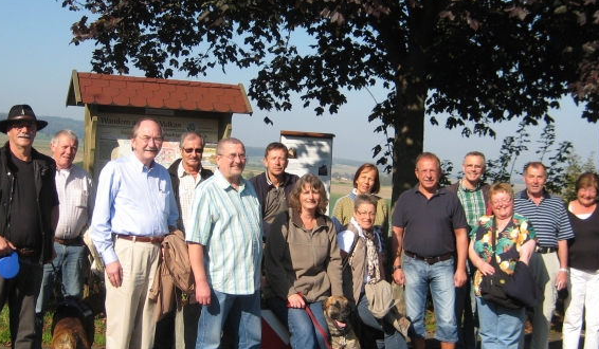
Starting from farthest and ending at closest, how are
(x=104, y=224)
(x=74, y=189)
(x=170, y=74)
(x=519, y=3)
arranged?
(x=170, y=74) → (x=519, y=3) → (x=74, y=189) → (x=104, y=224)

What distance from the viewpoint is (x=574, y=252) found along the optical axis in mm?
6840

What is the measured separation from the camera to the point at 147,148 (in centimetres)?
507

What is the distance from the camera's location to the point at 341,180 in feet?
30.9

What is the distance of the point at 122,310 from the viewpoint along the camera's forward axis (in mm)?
4957

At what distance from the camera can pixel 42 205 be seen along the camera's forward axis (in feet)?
16.7

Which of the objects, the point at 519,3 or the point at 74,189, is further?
the point at 519,3

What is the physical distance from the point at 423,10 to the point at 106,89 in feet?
15.0

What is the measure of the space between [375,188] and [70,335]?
320 cm

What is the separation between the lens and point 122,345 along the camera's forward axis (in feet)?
16.3

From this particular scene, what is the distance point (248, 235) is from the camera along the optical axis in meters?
5.18

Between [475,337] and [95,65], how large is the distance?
671 centimetres

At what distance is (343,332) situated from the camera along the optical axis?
18.0 feet

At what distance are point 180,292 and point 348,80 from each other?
6256 millimetres

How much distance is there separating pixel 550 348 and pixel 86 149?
223 inches

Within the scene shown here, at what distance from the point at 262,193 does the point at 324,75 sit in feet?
16.4

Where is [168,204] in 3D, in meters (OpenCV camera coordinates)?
(-0.99, 0.23, 5.28)

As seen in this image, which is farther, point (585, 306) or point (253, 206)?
point (585, 306)

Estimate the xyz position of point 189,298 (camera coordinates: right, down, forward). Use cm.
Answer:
(-87, 98, 551)

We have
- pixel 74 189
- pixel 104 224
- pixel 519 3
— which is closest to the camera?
pixel 104 224

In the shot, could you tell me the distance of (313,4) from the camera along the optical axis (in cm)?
781

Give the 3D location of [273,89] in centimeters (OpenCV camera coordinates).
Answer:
(-41, -135, 1110)

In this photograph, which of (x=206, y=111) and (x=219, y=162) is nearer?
(x=219, y=162)
